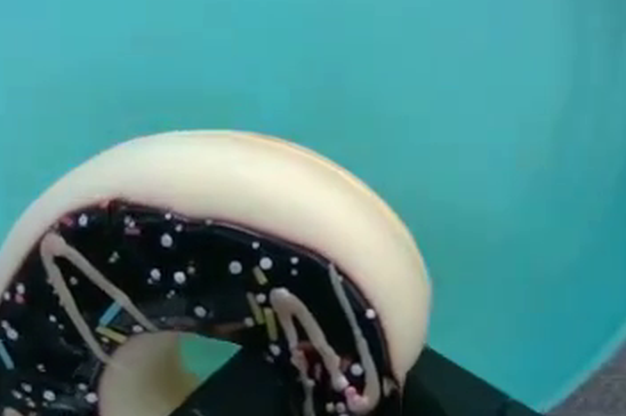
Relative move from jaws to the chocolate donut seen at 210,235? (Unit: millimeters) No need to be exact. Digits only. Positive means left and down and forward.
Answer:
(21, -31, -19)
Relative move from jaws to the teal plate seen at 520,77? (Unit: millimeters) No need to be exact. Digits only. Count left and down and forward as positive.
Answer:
(-45, -49, 50)
